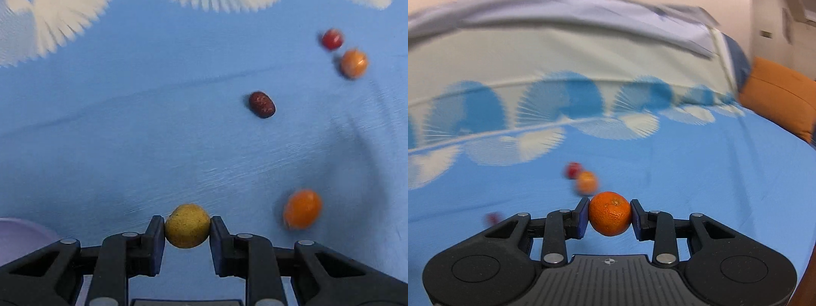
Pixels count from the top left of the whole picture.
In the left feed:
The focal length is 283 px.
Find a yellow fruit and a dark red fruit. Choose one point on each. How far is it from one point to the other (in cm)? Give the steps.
Yellow fruit: pixel (187, 229), depth ~ 13.5 cm
Dark red fruit: pixel (262, 104), depth ~ 30.2 cm
Difference across the image ~ 12.3 cm
Depth difference = 30.2 - 13.5 = 16.7 cm
Total distance = sqrt(difference across the image**2 + depth difference**2) = sqrt(12.3**2 + 16.7**2) = 20.7 cm
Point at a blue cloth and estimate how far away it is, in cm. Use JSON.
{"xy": [120, 147], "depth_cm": 29.0}
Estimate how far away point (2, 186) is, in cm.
26.4
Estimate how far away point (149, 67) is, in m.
0.325
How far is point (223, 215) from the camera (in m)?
0.272
